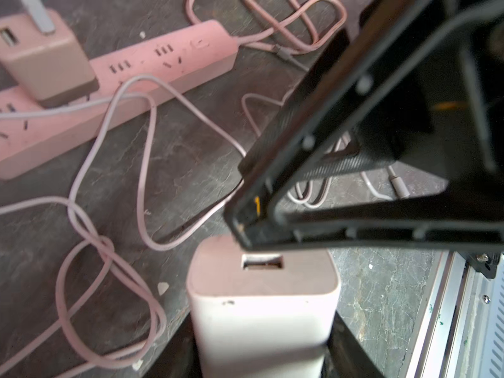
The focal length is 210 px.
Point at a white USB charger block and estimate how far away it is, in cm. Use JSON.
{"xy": [263, 295], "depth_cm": 5.8}
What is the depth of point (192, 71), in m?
0.204
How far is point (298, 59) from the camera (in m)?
0.297
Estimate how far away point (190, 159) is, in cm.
20.8
